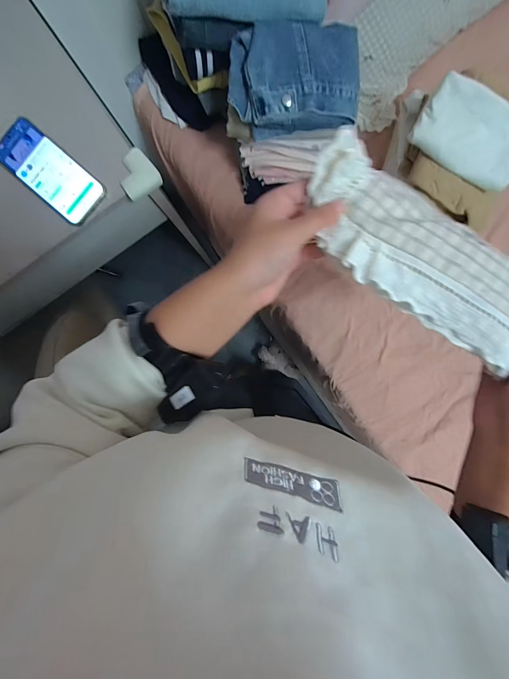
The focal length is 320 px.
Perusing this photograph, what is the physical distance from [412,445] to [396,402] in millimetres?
116

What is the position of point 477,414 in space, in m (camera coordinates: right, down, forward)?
(0.218, 0.073, 0.311)

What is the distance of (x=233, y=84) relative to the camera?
0.571 metres

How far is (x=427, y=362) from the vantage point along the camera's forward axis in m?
0.796

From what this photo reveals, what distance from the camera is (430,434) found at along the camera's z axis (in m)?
0.799

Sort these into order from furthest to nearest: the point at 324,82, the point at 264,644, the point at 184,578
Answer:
the point at 324,82, the point at 184,578, the point at 264,644

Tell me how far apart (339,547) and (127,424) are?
0.198 metres

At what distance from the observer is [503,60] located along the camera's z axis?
76.4cm

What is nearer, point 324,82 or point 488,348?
point 488,348

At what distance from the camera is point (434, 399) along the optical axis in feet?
2.607

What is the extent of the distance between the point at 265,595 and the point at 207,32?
0.761m

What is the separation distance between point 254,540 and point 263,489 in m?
0.031

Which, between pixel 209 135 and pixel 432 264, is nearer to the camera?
pixel 432 264

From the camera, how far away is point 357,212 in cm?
26.8

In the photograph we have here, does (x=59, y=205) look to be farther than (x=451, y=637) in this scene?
Yes

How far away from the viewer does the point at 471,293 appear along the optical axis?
0.860ft

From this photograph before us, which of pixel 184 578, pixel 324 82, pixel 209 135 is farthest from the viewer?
pixel 209 135

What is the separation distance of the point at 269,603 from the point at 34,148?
615 mm

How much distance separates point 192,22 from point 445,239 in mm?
579

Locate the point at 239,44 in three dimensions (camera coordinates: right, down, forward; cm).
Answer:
(-2.6, -50.6, 54.7)

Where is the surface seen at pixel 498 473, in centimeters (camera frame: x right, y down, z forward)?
(21.7, 11.9, 28.3)

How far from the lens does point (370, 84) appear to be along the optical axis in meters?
0.756

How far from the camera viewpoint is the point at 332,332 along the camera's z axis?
0.810m
